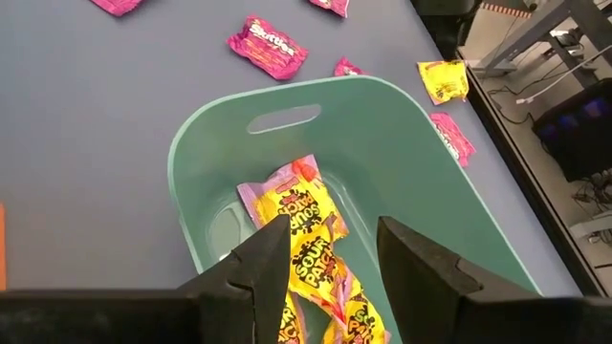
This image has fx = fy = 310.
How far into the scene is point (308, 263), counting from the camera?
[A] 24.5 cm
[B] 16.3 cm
[A] 24.5 cm
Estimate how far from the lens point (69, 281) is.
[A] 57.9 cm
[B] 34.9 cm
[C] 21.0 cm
[C] 21.0 cm
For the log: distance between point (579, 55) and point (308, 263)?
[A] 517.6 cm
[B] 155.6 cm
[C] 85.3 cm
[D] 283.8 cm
[D] 283.8 cm
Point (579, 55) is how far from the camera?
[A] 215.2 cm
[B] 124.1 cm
[A] 215.2 cm
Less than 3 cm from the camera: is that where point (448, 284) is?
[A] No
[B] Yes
[A] No
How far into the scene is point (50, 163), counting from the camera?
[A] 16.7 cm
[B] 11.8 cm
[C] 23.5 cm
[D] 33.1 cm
[C] 23.5 cm
